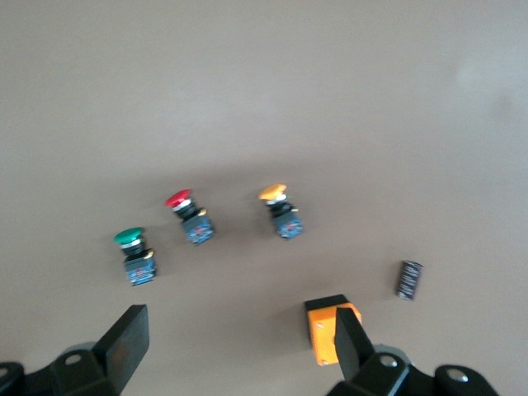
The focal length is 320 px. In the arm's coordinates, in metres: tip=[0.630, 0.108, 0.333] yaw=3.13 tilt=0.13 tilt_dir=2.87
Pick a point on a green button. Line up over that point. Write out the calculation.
Green button: at (132, 256)
Where the gripper would land: (230, 206)
Gap right in the picture: about -0.145 m
Gap up in the picture: about -0.067 m
Picture right, in the arm's axes = (cos(yaw), sin(yaw)) = (cos(3.13), sin(3.13)) = (-1.000, 0.012)
Picture up, in the arm's axes = (-sin(yaw), cos(yaw)) = (-0.012, -1.000)
Move = gap right * picture right + gap up * picture up = -0.145 * (-1.000, 0.012) + (-0.067) * (-0.012, -1.000) = (0.146, 0.065) m
Goal = tip + move = (0.630, 0.108) + (0.146, 0.065) = (0.776, 0.173) m
Distance to move = sqrt(0.146^2 + 0.065^2) = 0.160 m
Lined up already (within 0.02 m)? 0.160 >= 0.02, so no
